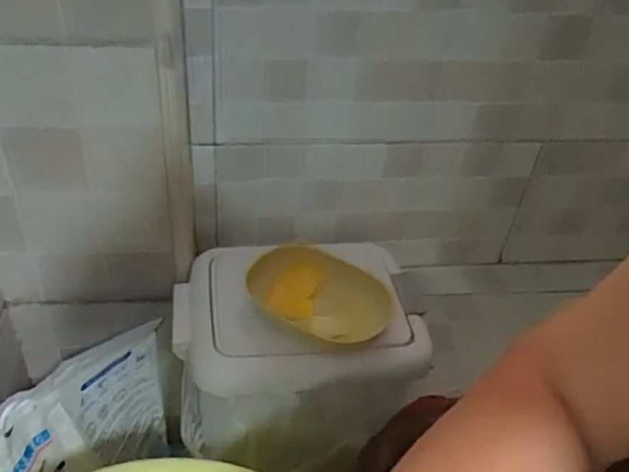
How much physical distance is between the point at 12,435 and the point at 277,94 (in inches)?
27.08

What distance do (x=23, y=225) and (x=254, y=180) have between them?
523 mm

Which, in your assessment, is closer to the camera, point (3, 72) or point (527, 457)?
point (527, 457)

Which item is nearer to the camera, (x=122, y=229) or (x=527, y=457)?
(x=527, y=457)

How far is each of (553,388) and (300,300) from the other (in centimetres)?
30.6

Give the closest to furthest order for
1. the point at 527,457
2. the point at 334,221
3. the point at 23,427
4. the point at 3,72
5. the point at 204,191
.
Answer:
1. the point at 527,457
2. the point at 3,72
3. the point at 23,427
4. the point at 204,191
5. the point at 334,221

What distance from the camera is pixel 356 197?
1.145 meters

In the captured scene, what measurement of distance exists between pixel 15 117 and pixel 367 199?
749 mm

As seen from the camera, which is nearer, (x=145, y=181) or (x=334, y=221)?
(x=145, y=181)

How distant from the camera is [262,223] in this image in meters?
1.129

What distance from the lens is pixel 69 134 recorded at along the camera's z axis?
529 millimetres

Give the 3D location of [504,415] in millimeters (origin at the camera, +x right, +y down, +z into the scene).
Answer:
(107, 101, 327)

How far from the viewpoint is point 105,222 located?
593mm

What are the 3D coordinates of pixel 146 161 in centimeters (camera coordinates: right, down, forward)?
(-17.0, -7.5, 56.9)

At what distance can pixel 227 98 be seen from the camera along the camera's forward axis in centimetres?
99.2

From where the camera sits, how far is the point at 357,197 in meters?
1.147

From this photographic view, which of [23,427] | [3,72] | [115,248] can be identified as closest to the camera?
[3,72]

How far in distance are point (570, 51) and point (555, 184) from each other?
10.75 inches

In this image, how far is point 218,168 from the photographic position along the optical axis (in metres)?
1.028

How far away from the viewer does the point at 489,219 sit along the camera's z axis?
3.992 ft

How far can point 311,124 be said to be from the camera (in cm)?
110.8

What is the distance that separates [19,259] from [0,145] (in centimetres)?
14.5

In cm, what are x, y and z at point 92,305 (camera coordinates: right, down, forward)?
(-26.4, 8.3, 66.5)
